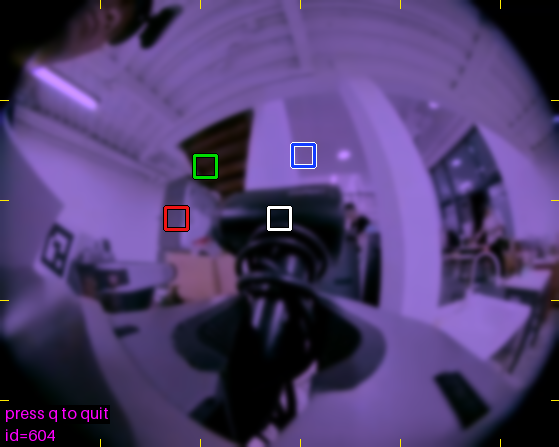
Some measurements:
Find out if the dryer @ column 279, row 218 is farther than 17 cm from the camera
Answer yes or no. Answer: no
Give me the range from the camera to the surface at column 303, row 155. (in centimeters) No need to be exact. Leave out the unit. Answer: 516
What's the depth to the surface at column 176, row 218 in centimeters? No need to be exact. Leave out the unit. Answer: 118
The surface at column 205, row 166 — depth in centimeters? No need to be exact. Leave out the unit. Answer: 189
